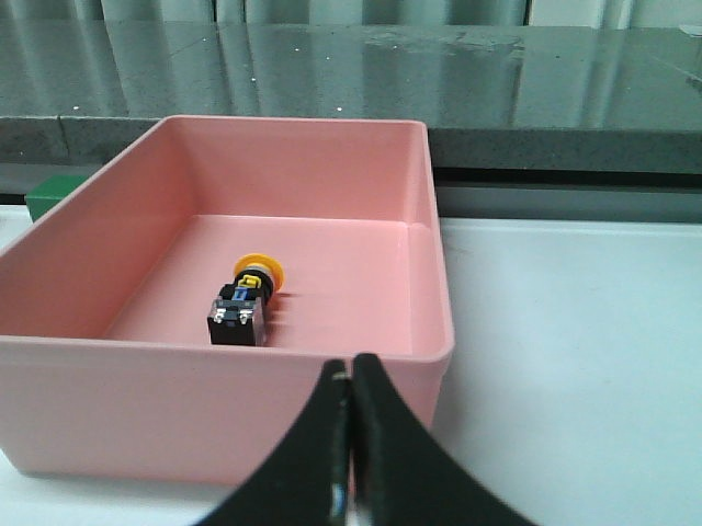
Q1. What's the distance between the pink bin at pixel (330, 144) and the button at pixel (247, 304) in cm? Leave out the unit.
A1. 20.7

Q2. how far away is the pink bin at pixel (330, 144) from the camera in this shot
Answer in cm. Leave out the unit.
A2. 49.6

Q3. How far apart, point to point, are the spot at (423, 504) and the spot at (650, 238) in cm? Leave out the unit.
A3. 52.6

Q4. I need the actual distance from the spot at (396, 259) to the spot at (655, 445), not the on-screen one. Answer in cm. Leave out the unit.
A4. 23.0

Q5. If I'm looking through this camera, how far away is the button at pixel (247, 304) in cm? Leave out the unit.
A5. 34.5

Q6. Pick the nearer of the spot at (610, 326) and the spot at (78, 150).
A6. spot at (610, 326)

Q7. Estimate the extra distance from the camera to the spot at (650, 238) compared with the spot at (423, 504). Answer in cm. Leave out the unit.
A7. 44.7

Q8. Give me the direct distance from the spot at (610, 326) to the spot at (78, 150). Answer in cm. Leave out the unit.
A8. 50.0

